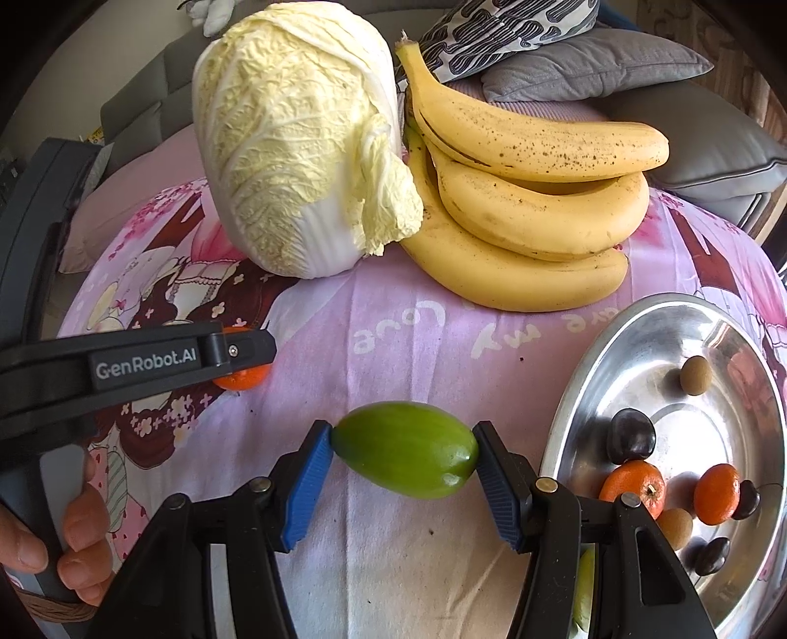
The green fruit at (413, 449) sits 10 cm from the camera.
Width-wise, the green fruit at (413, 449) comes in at 3 cm.
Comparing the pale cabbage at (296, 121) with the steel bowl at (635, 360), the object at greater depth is the steel bowl.
